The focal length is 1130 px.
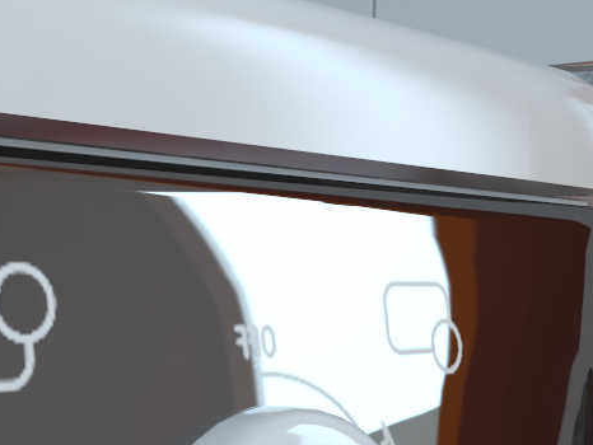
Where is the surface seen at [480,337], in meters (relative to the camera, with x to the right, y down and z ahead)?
(0.03, 0.02, 0.22)

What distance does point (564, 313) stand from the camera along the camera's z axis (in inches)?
9.7

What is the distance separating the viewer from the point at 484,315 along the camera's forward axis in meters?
0.22

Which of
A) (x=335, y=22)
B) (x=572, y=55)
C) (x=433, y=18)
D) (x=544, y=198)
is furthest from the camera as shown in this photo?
(x=433, y=18)

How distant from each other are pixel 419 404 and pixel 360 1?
0.64 metres

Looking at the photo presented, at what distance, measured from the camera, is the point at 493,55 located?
0.24 meters

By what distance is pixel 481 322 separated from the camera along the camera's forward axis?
0.72ft

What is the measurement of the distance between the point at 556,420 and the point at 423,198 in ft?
0.20

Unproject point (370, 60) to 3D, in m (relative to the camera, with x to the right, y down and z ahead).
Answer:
(0.01, -0.03, 0.20)

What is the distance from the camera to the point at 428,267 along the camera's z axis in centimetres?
21

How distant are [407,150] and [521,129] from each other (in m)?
0.04

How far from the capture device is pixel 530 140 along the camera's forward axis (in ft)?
0.79

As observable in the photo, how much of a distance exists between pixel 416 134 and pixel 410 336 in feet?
0.12

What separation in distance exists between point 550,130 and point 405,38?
1.9 inches

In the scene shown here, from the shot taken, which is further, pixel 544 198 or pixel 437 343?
pixel 544 198

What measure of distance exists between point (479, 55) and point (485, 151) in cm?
2

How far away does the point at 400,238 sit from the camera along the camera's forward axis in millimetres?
204

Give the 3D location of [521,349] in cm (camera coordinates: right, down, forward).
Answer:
(4, 3, 23)

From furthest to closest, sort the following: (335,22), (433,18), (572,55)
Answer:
(433,18) > (572,55) > (335,22)

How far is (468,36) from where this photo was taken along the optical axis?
743mm

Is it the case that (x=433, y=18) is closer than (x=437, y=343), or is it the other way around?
(x=437, y=343)

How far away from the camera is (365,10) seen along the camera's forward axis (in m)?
0.80
